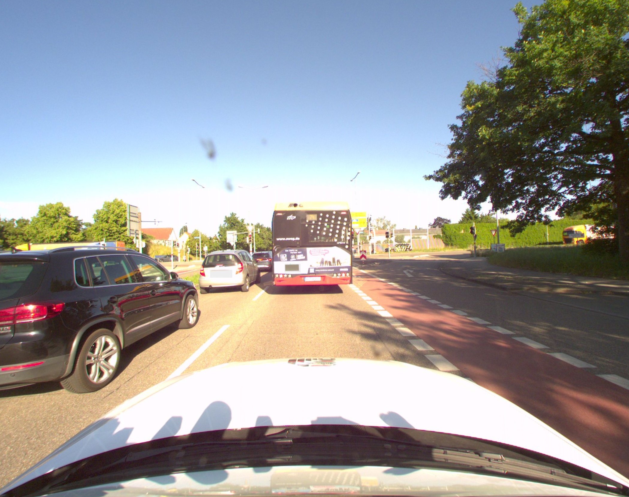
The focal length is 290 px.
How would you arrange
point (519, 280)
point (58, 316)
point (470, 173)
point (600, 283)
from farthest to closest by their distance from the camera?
point (470, 173), point (519, 280), point (600, 283), point (58, 316)

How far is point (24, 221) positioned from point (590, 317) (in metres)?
83.2

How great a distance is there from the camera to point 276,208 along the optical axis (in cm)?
924

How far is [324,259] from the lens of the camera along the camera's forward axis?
9.15 m

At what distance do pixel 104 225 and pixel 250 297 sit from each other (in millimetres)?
56615

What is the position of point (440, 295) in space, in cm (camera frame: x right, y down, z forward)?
(393, 145, 920)

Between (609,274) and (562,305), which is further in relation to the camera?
(609,274)

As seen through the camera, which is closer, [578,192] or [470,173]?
[470,173]

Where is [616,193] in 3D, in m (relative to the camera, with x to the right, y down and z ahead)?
(11.91, -2.16, 11.78)

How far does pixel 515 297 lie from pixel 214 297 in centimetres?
929

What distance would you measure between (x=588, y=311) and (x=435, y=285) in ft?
15.9

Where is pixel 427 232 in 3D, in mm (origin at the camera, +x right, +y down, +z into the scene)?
(25332, -3471, 65876)

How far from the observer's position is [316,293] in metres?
9.77

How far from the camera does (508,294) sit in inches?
373

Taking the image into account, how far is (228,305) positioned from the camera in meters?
8.22

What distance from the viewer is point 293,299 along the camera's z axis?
876cm

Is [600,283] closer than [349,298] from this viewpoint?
No

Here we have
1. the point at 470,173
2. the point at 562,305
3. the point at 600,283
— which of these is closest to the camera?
the point at 562,305

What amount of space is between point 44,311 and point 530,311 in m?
8.72

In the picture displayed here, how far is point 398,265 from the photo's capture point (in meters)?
22.8

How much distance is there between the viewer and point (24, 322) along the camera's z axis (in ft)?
9.08

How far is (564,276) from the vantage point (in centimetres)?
1159

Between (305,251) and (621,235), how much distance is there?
1254 cm
